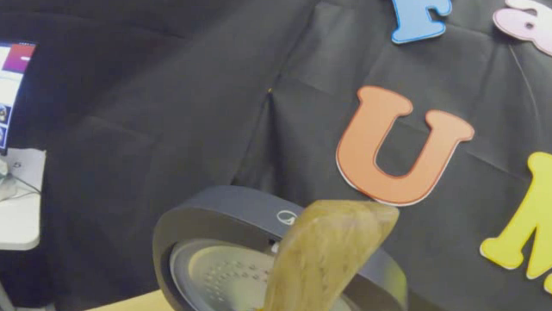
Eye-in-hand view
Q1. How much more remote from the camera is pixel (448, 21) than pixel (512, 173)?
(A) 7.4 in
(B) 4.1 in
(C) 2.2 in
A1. (A)

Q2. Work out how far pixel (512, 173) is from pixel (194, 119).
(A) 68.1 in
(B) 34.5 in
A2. (B)

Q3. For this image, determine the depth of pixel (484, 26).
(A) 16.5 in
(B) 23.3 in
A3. (B)

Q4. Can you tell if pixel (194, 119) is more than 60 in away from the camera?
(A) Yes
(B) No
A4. (B)

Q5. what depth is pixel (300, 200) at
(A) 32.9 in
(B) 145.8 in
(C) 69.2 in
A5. (A)

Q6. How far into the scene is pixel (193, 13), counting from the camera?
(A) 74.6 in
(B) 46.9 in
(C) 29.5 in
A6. (C)

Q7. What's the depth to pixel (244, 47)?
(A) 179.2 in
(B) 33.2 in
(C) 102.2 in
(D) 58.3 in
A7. (B)

